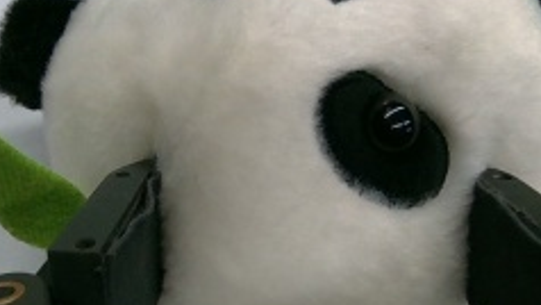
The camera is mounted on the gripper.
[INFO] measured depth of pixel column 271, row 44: 9 centimeters
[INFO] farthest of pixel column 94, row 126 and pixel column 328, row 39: pixel column 94, row 126
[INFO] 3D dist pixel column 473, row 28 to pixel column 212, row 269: 7 centimeters
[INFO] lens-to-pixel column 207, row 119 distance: 9 centimeters
